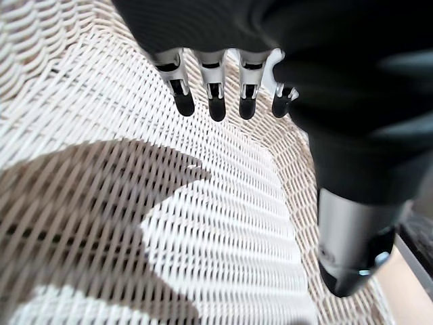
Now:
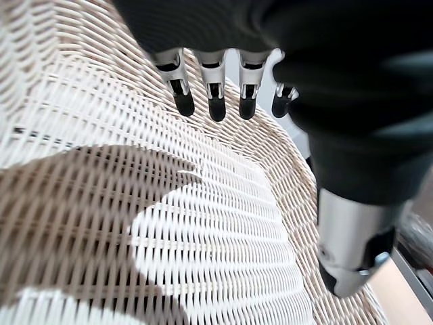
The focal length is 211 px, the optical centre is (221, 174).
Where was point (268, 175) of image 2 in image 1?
[276, 162]
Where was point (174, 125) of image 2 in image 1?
hidden
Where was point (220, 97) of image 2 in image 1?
on the gripper
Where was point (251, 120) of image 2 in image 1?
[260, 103]
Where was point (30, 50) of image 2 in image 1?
[71, 14]
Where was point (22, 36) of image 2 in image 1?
[66, 0]
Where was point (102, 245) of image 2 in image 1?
[109, 167]
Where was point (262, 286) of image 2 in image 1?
[256, 248]
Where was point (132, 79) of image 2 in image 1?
hidden
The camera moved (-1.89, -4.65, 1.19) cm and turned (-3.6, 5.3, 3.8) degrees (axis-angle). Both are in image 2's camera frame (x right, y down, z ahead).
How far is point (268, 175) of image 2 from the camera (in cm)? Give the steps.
Match in image 1: (276, 162)
Lens distortion: small
Without the rotation = (276, 162) rotated by (3.6, -5.3, -3.8) degrees = (255, 146)
Shift in y = 146 - 175 = -29 px
Pixels from centre = 146 - 174 = -28 px
Depth = (focal length * move down - pixels from centre * move ahead) / shift = (211 * (-4.65) - (-28) * 1.19) / (-29) = (-981.15 - (-33.32)) / (-29) = -947.83 / (-29) = 32.7 cm
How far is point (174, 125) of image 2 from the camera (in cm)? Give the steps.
Match in image 1: hidden, so can't triangulate
Depth by eye ~ 22.1 cm
